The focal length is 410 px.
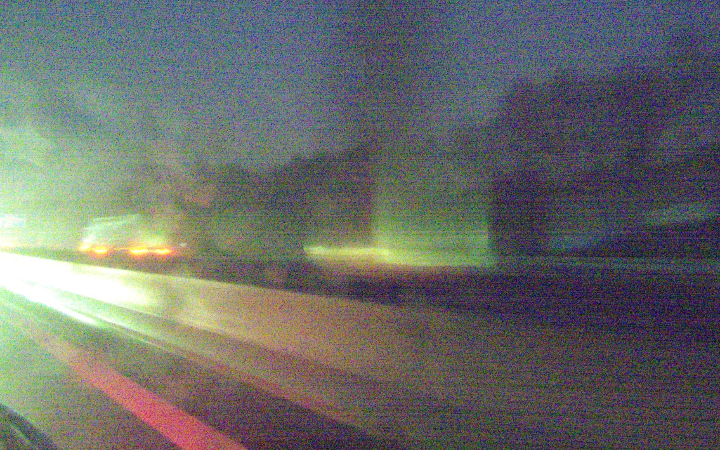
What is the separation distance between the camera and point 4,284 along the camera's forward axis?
13.3 m

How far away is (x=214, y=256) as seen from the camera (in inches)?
369

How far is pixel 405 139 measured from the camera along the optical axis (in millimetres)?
4557

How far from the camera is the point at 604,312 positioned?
4.03m

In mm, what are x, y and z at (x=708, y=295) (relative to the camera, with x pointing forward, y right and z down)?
(3629, 3069, 605)

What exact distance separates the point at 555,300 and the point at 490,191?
84.1ft

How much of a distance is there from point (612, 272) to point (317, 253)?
110 ft

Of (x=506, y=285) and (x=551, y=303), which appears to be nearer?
(x=551, y=303)

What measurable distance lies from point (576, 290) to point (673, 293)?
0.82 meters

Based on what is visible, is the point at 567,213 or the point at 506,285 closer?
the point at 506,285

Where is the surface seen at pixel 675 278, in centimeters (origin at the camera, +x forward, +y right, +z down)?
(381, 291, 48)

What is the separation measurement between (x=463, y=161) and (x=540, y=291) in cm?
2997

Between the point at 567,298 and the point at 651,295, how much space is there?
72 cm

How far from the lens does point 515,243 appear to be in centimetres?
2803

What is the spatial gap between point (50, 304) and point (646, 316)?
37.3 feet

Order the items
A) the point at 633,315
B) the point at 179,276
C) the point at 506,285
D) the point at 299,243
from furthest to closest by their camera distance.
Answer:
the point at 299,243 > the point at 179,276 > the point at 506,285 > the point at 633,315

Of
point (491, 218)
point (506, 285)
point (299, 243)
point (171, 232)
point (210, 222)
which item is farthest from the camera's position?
point (210, 222)

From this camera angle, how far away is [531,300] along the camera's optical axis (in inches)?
176

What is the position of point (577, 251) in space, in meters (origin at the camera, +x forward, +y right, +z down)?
(26.13, 13.76, 1.67)

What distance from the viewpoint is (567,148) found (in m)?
30.5

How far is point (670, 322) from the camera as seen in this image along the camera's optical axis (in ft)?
12.2

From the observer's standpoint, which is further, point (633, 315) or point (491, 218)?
point (491, 218)

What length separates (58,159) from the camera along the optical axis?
3.40ft
